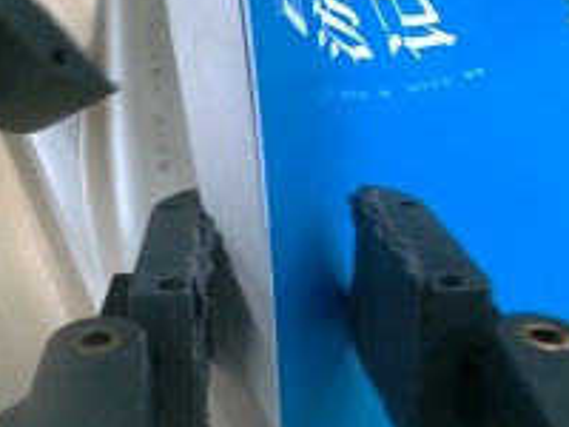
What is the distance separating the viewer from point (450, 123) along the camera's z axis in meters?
0.194

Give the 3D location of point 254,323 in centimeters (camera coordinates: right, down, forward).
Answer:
(-0.5, 1.6, 9.1)

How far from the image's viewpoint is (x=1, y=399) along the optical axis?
4.95 inches

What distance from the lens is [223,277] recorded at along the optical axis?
0.094 m

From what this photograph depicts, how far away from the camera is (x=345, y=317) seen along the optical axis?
108 mm

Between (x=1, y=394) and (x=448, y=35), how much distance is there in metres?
0.176

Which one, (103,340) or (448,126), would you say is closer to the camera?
(103,340)

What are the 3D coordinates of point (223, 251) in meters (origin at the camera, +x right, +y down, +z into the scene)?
(-0.009, 0.006, 0.094)

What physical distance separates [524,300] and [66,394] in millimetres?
135

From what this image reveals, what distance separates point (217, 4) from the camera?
3.59 inches

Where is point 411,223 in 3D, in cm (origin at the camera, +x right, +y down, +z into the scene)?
(1.8, 0.1, 9.2)

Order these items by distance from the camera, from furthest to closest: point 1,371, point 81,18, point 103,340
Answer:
1. point 81,18
2. point 1,371
3. point 103,340

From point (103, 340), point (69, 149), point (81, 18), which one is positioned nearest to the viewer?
point (103, 340)

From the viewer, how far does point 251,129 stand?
9.1cm

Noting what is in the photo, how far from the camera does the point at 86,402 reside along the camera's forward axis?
0.057 metres

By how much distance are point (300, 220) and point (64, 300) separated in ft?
0.233

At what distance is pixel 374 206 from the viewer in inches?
3.83

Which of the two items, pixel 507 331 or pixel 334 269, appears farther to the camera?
pixel 334 269

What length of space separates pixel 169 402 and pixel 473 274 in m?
0.040

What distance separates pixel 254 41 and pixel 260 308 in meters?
0.039

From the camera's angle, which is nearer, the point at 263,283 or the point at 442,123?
the point at 263,283

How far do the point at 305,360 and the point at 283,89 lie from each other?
42 millimetres

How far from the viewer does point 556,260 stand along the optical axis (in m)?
0.174
